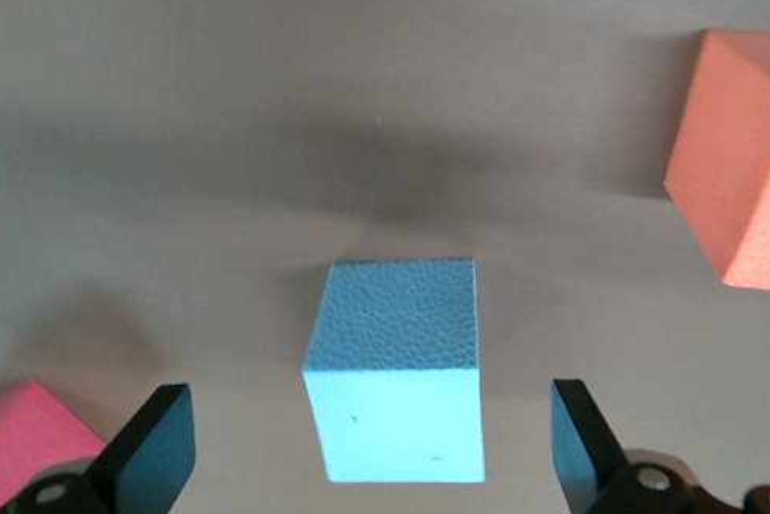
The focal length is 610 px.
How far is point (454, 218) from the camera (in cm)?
24.2
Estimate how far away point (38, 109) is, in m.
0.23
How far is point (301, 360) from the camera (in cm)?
28.6
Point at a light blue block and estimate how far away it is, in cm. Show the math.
Pixel: (394, 352)
Opposite edges: (389, 262), (396, 481)
Size in the image = sqrt((396 - 389)^2 + (481 - 262)^2) = 219 px
Physical size: about 8.3 cm
Distance from the camera = focal length * physical size / size in the image = 610 * 8.3 / 219 = 23.1 cm
